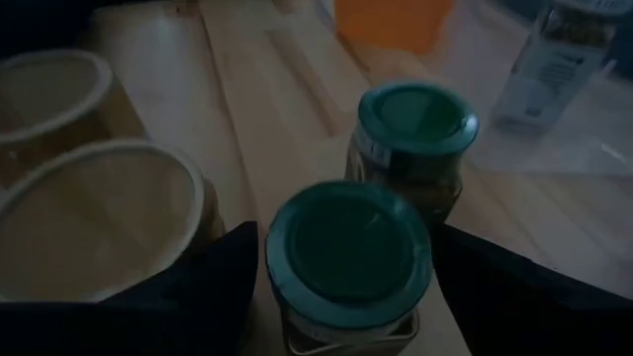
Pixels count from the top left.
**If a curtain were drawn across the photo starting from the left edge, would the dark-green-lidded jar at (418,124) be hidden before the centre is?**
no

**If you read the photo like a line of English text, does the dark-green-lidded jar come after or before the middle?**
after

